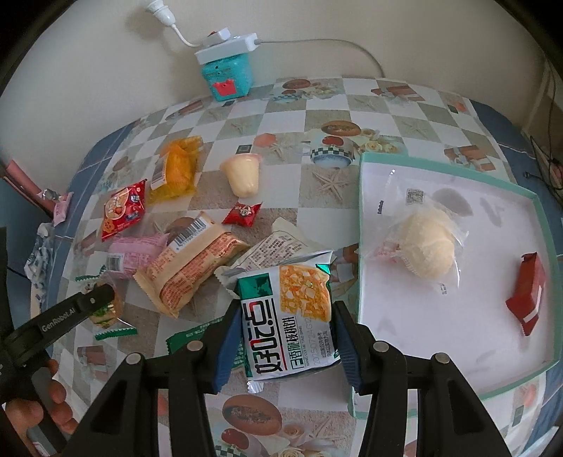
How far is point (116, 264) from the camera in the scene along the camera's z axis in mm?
184

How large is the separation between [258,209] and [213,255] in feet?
0.199

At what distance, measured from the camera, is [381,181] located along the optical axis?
20.4cm

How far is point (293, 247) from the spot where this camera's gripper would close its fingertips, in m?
0.061

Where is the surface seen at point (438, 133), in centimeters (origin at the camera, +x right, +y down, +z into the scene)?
(22.8, -17.1, 22.8)

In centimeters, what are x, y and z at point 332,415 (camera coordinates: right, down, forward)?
(3.8, 13.5, 13.3)

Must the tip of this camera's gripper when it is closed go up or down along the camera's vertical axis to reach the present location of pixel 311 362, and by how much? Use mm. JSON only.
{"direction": "down", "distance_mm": 22}

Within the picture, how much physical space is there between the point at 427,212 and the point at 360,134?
16.5cm

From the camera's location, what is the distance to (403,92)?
0.275 m

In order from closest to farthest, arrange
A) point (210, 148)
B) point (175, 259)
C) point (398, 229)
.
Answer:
point (398, 229) → point (175, 259) → point (210, 148)

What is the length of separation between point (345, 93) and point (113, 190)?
449 mm

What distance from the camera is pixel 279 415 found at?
139 mm

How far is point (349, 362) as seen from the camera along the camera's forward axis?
0.079 metres

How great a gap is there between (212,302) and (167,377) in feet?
0.425

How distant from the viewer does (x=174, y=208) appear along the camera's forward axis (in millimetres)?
243

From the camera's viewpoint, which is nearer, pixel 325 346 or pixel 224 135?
pixel 325 346

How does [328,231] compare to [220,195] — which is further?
[220,195]

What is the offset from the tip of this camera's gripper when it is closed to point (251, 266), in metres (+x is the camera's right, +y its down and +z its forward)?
(-0.028, -0.021, 0.045)

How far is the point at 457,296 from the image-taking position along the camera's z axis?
14.8 centimetres

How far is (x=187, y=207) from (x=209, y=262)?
0.103 metres

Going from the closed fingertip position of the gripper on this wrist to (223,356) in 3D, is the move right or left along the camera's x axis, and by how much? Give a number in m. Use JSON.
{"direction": "left", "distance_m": 0.025}

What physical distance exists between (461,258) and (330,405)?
180 mm

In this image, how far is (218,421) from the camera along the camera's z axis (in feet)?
0.461

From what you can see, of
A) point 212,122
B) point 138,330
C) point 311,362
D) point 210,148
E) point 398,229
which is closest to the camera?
point 311,362

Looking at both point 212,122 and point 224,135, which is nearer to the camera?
point 224,135

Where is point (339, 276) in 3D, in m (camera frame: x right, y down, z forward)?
(0.046, 0.025, 0.179)

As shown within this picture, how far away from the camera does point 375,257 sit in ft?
0.490
